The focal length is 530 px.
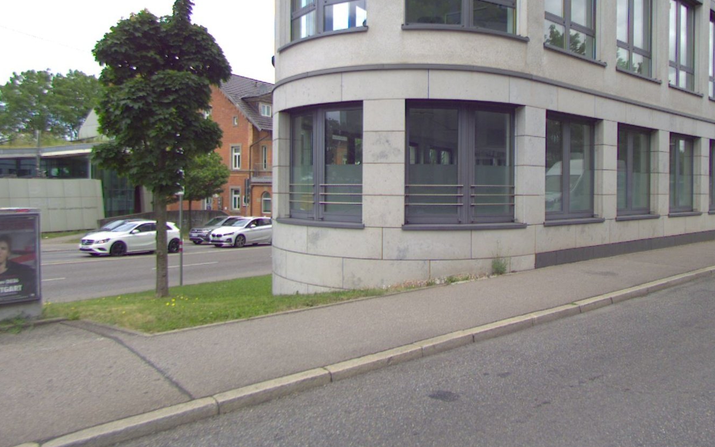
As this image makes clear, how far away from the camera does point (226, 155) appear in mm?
44200

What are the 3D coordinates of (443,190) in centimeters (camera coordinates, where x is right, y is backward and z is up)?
(144, -877, 52)

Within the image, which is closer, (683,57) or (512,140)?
(512,140)

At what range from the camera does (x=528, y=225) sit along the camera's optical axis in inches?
357

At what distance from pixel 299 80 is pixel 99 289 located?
9.30 meters

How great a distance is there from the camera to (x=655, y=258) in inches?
401

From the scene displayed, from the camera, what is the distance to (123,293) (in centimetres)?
1333

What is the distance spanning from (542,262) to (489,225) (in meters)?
1.45

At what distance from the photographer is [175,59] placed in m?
12.4

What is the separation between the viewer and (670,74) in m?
12.3

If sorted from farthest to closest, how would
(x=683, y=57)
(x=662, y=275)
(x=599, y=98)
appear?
1. (x=683, y=57)
2. (x=599, y=98)
3. (x=662, y=275)

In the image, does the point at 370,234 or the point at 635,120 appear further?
the point at 635,120

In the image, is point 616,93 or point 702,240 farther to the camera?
point 702,240

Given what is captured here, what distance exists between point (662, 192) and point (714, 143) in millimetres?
4368

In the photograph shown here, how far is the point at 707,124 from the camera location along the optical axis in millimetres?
13792

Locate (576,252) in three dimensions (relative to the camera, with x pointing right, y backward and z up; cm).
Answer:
(419, -997, -54)

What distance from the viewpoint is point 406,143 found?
844 centimetres

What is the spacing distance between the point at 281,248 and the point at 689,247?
9406 millimetres

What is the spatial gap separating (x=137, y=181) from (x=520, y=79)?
8.86 m

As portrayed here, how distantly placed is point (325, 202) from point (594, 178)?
568 centimetres

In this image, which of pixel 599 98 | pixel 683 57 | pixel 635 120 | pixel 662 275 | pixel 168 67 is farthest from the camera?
pixel 683 57

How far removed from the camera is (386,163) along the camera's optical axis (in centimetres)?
854

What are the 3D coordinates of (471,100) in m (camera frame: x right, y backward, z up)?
(1.91, -8.61, 1.97)
